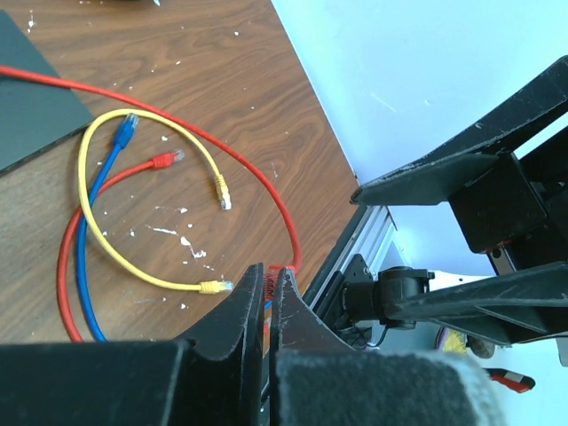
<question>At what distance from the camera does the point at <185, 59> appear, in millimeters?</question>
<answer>436 mm.</answer>
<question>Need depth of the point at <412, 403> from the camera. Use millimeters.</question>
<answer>30 mm.</answer>
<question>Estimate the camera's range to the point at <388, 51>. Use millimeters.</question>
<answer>629 mm.</answer>
